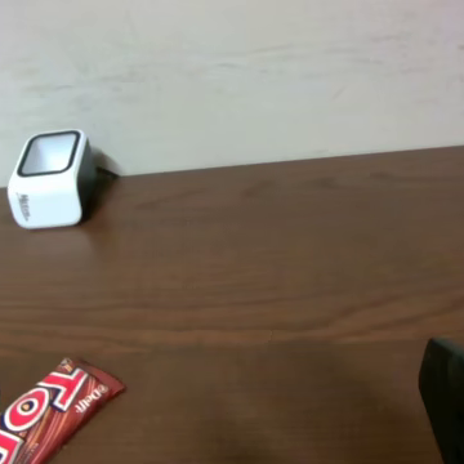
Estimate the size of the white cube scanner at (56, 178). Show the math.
True size ≈ 10.3 cm
Opposite edges: (9, 183), (95, 175)
Apparent size = √((95 - 9)² + (183 - 175)²) = 86 px
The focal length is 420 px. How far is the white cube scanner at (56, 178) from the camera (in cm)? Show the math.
Distance from the camera = focal length × true size / apparent size = 420 × 10.3 / 86 = 50.3 cm
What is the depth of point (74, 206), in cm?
48.4
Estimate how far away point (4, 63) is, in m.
0.541
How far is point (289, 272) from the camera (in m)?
0.379
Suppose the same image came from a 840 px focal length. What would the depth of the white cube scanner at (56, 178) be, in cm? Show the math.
Distance from the camera = focal length × true size / apparent size = 840 × 10.3 / 86 = 100.6 cm
